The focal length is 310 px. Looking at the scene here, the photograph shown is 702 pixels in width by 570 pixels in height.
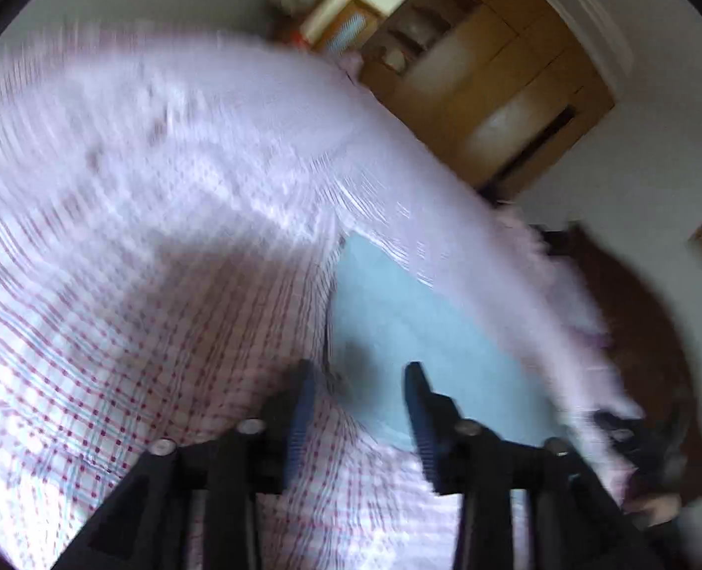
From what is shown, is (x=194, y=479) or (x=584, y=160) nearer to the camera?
(x=194, y=479)

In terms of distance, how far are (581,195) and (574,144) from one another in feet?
3.181

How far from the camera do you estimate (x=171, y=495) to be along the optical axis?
1.94 inches

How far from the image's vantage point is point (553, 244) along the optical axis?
2160mm

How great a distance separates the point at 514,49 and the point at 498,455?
3.633m

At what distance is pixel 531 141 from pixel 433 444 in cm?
369.5

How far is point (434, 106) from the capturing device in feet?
8.753

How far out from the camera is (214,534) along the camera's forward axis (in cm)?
3.8

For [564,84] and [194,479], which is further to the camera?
[564,84]

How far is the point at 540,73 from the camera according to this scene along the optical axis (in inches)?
87.50

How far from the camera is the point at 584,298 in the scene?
1578 mm

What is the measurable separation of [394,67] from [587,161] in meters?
2.306

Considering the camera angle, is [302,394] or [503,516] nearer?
[503,516]

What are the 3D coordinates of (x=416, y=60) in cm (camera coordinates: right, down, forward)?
(63.9, -226.0, 242.5)

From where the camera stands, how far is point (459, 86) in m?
2.505

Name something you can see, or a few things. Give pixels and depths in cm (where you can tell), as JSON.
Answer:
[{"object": "bed", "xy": [121, 228]}, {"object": "pants", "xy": [419, 329]}, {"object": "wooden wardrobe", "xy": [499, 94], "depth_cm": 247.5}]

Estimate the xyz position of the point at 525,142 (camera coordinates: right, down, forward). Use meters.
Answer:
(1.911, -1.594, 2.733)

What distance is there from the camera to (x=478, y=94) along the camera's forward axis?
2518 mm
